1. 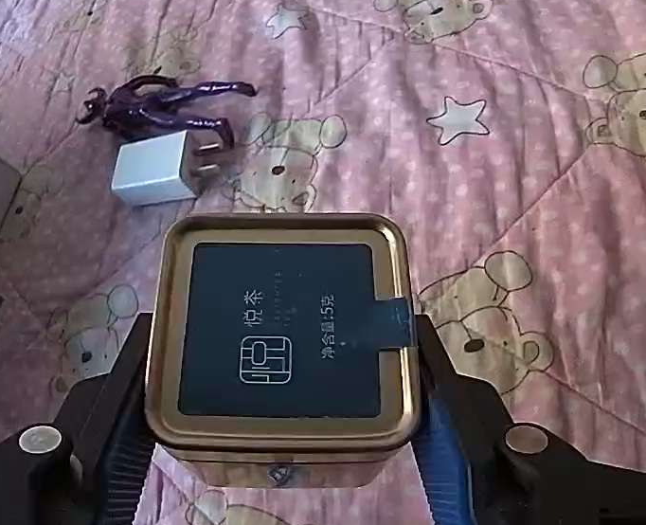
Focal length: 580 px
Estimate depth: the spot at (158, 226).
28.6 centimetres.
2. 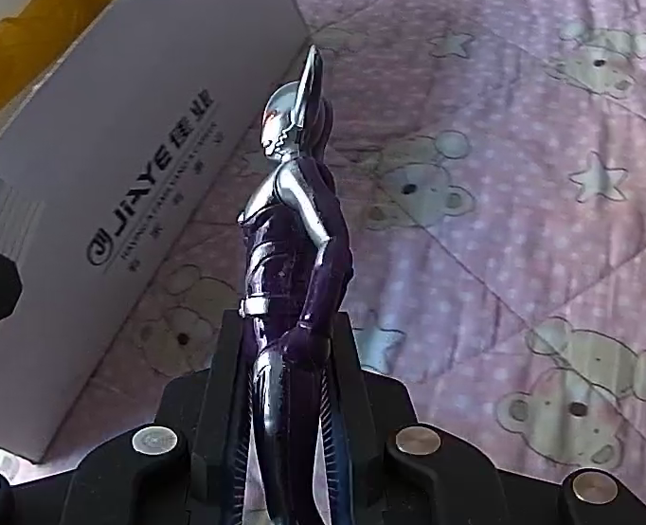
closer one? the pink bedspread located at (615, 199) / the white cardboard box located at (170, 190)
The pink bedspread.
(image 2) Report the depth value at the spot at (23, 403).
23.6 centimetres.
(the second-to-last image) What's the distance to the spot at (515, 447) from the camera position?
8.2 centimetres.
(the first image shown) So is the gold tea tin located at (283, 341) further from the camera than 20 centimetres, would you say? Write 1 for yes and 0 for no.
0
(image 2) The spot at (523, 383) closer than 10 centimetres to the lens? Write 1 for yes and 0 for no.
0
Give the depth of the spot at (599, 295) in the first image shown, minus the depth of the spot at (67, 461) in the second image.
-4.6 centimetres.
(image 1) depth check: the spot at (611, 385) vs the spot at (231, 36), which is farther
The spot at (231, 36).
